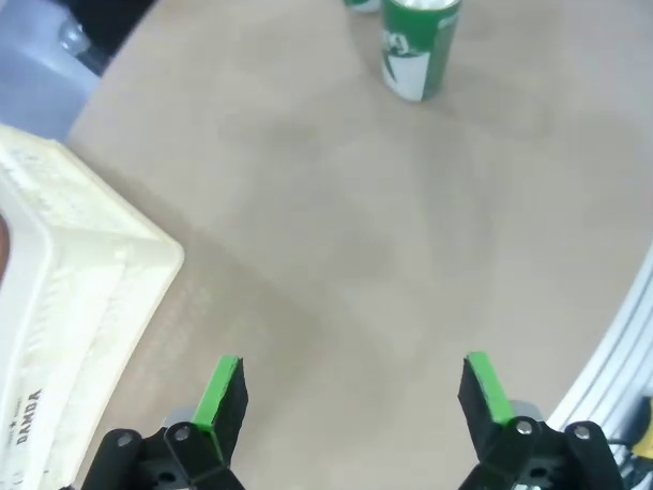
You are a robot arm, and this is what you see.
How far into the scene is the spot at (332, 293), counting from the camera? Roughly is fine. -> The camera is 13 in from the spot at (332, 293).
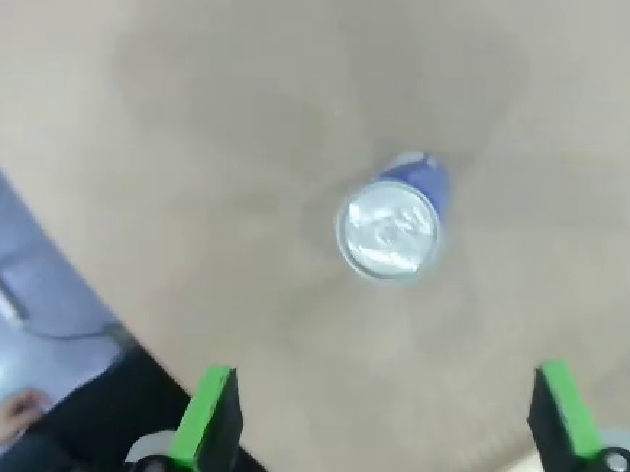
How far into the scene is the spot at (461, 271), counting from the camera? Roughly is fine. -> The camera is 15 in from the spot at (461, 271).
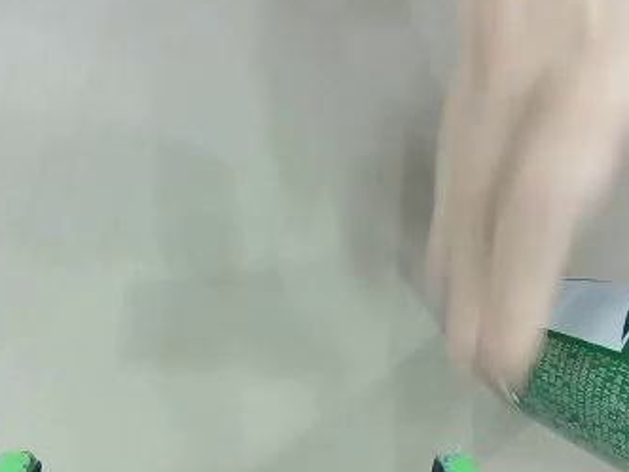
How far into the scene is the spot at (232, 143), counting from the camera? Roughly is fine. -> The camera is 9 in from the spot at (232, 143).
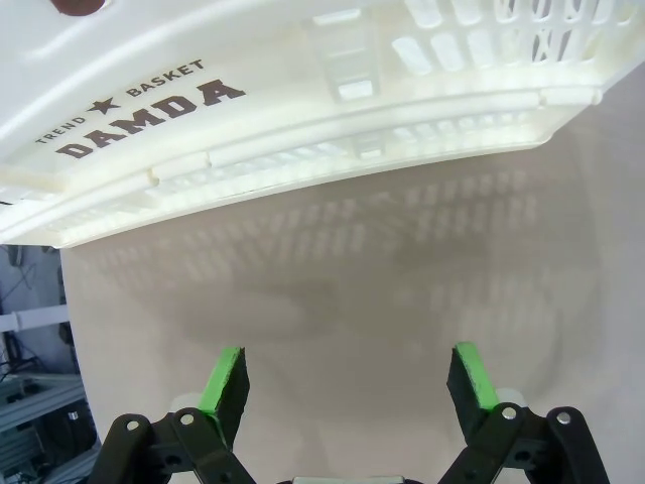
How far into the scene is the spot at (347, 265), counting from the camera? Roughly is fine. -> The camera is 8 in from the spot at (347, 265).
